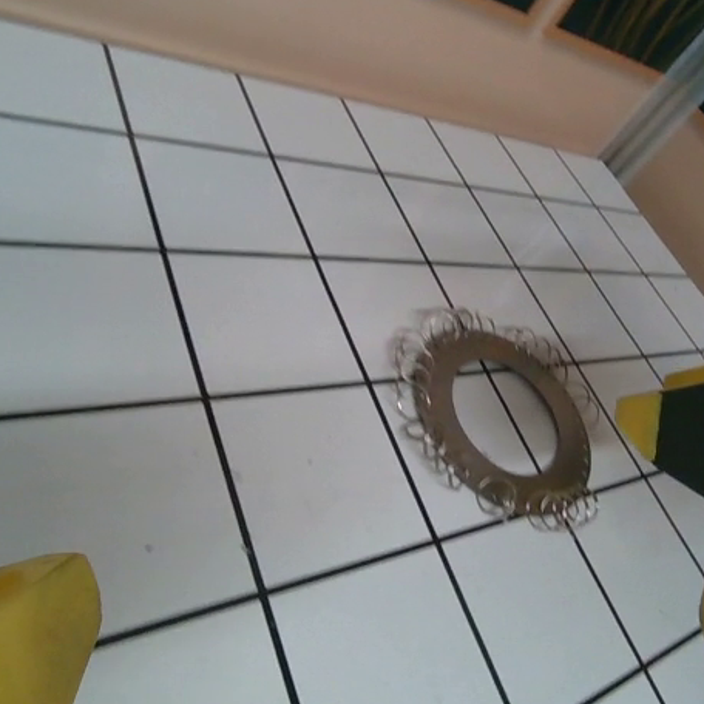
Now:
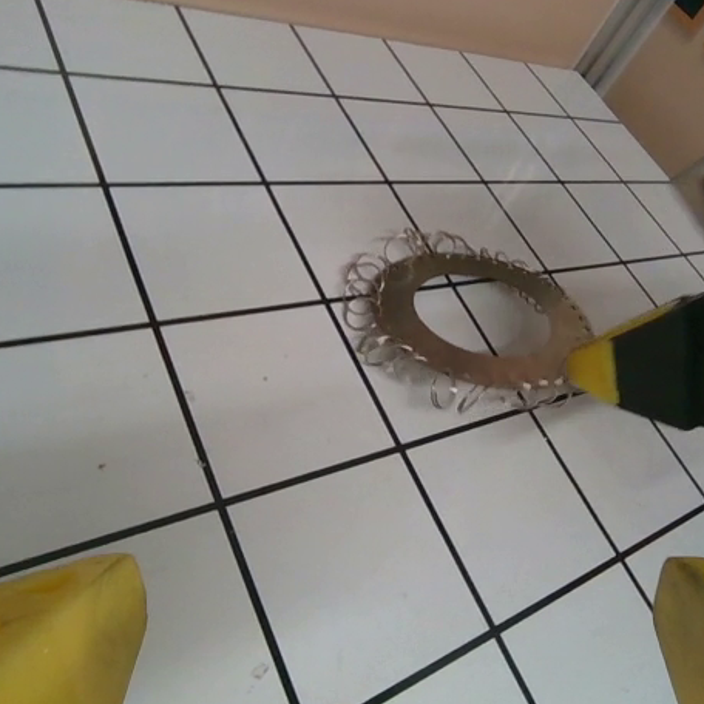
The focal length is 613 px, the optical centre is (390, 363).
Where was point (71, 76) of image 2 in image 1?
[137, 138]
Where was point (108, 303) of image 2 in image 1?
[163, 374]
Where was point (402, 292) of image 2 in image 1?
[442, 376]
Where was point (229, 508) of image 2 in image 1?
[271, 599]
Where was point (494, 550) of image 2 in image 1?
[524, 654]
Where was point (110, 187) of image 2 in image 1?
[168, 253]
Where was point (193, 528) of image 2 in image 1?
[236, 619]
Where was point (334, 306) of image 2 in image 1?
[376, 388]
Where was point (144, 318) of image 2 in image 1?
[196, 392]
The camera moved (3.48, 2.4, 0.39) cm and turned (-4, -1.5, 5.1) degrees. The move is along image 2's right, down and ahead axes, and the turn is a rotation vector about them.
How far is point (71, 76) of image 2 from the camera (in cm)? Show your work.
In image 1: (137, 138)
Lens distortion: small
Without the rotation = (137, 138) rotated by (4, 1.5, -5.1) degrees = (128, 114)
Shift in x = 128 − 71 = 57 px
Pixels from centre = 128 − 390 = -262 px
Depth = (focal length × move right − pixels from centre × move ahead) / shift = (613 × 3.48 − (-262) × 0.39) / 57 = (2133.24 − (-102.18)) / 57 = 2235.42 / 57 = 39.2 cm
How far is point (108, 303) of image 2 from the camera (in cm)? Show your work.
In image 1: (163, 374)
Lens distortion: small
Without the rotation = (163, 374) rotated by (4, 1.5, -5.1) degrees = (181, 351)
Shift in x = 181 − 108 = 73 px
Pixels from centre = 181 − 390 = -209 px
Depth = (focal length × move right − pixels from centre × move ahead) / shift = (613 × 3.48 − (-209) × 0.39) / 73 = (2133.24 − (-81.51)) / 73 = 2214.75 / 73 = 30.3 cm
